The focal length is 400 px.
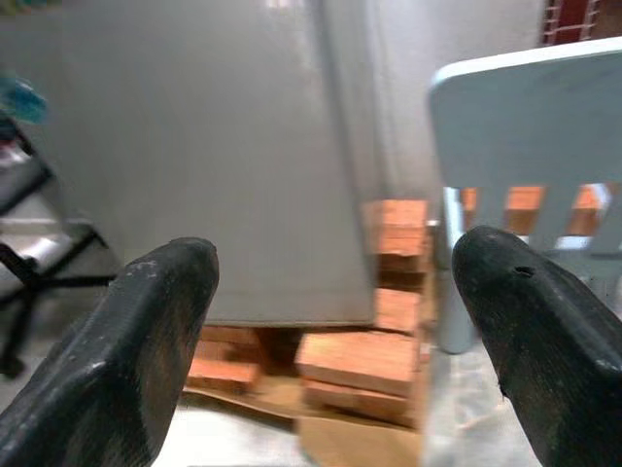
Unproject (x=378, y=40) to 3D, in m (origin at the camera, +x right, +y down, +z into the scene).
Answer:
(0.126, -0.379, 0.783)

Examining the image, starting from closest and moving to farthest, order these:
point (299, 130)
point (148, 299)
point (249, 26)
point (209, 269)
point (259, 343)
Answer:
1. point (148, 299)
2. point (209, 269)
3. point (249, 26)
4. point (299, 130)
5. point (259, 343)

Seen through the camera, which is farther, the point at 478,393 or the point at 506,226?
the point at 478,393

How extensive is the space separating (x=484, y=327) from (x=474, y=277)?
0.037 feet

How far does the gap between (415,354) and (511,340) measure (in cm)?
69.4

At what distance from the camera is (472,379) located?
82.4 cm

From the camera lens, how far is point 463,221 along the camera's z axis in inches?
24.49

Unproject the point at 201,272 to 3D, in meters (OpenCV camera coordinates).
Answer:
(-0.026, 0.010, 0.091)

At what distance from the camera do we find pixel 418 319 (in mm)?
772

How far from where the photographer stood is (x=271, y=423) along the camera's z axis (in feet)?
2.774

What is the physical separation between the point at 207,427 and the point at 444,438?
1.655 feet

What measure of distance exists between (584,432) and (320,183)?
0.467 metres

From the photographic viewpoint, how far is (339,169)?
19.65 inches

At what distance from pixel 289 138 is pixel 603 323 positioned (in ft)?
1.466

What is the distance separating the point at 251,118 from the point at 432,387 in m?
0.672

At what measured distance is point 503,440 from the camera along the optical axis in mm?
730

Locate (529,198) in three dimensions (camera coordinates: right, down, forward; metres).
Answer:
(0.314, -0.047, 0.577)

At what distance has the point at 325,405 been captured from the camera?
803 millimetres

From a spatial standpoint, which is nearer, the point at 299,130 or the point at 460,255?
the point at 460,255

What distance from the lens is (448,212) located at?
25.44 inches

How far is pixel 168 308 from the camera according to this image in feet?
0.230

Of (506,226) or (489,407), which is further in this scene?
(489,407)

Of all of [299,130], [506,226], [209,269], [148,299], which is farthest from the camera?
[506,226]
